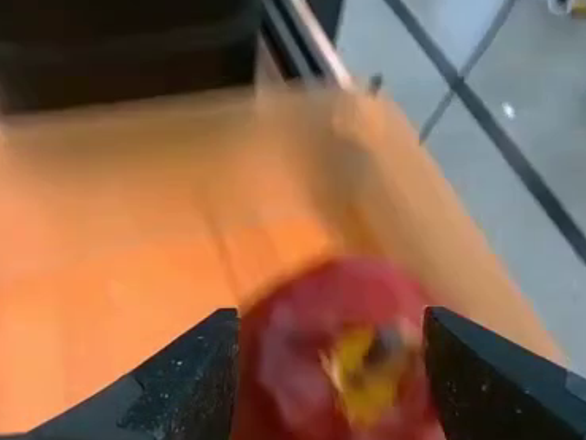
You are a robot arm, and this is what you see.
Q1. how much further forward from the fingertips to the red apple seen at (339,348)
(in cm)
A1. 0.8

